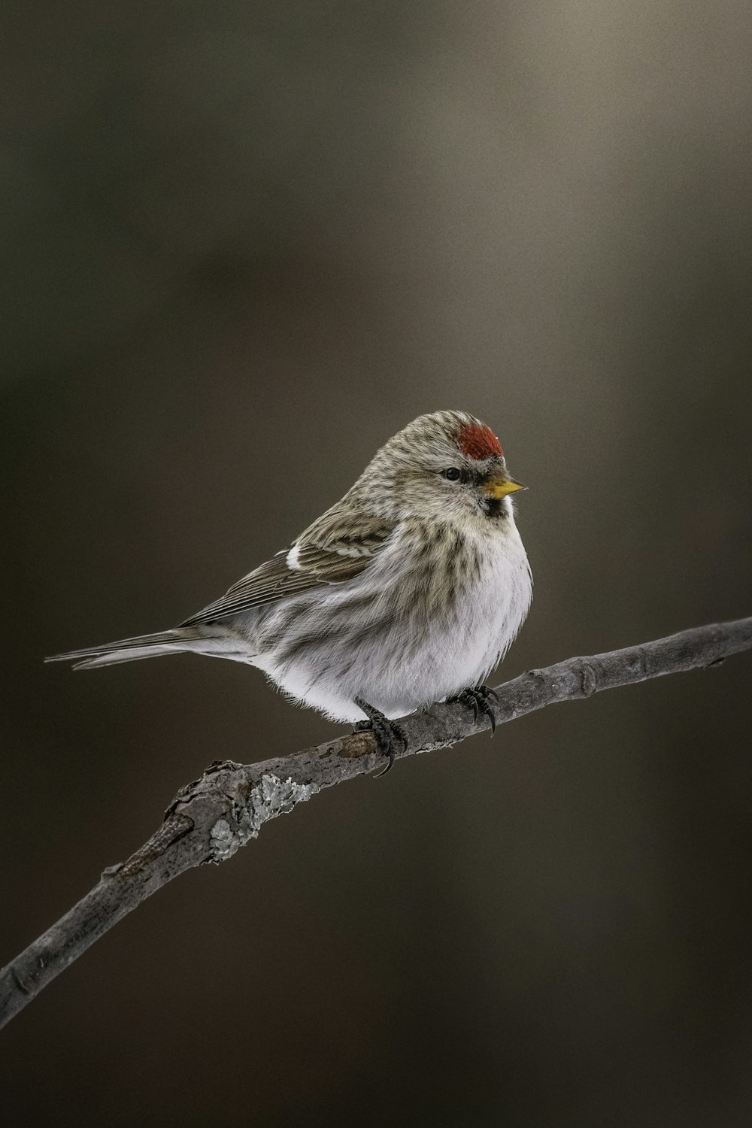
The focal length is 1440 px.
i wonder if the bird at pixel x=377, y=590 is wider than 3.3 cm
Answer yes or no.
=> yes
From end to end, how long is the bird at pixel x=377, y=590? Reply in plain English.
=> Around 11.3 cm long.
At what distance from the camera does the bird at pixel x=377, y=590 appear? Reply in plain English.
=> Its depth is about 33.7 cm.
